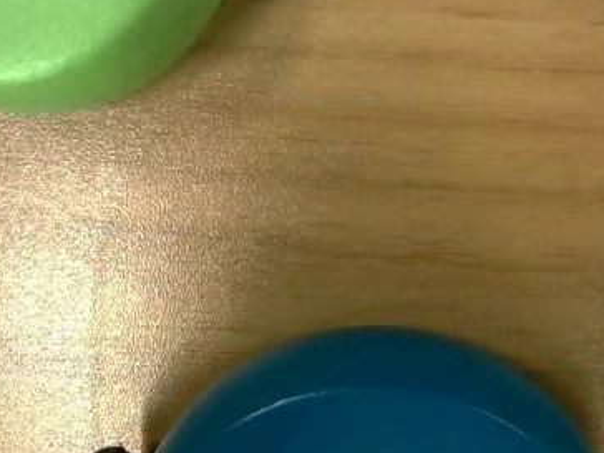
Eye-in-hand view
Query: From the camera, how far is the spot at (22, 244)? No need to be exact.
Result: 10 cm
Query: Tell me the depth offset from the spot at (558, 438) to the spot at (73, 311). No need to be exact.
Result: 2 cm
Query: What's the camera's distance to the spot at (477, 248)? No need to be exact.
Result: 9 cm
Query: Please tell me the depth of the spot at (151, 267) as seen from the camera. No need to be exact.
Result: 10 cm
